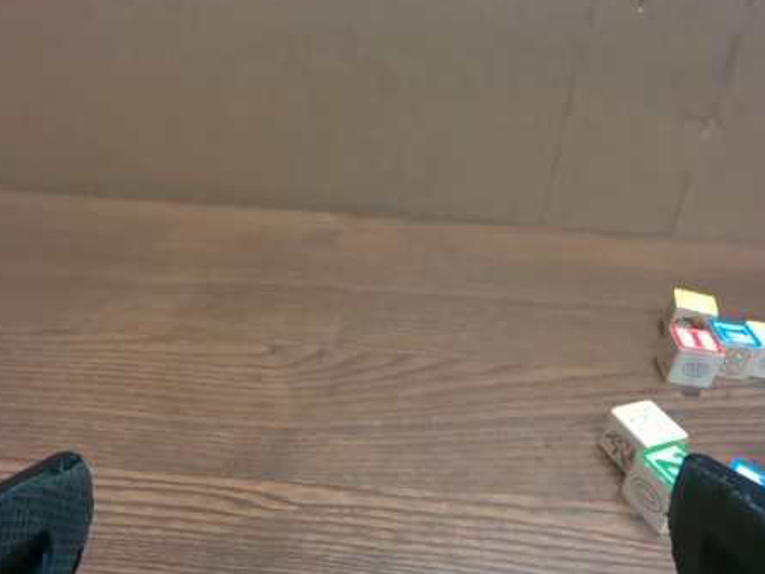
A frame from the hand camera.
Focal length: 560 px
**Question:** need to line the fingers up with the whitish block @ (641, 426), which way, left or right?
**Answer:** right

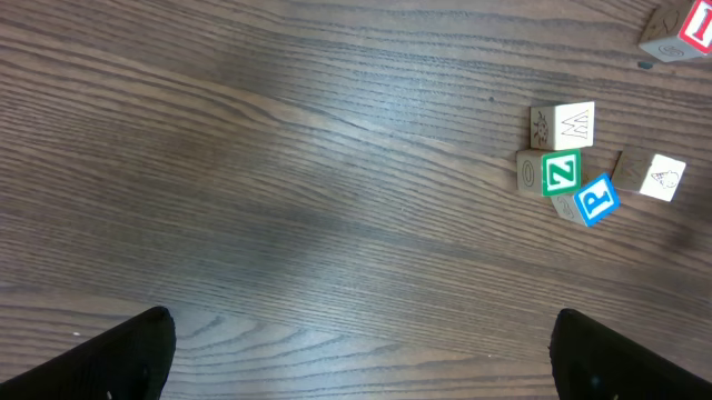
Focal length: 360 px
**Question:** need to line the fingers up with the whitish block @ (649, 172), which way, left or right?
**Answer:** right

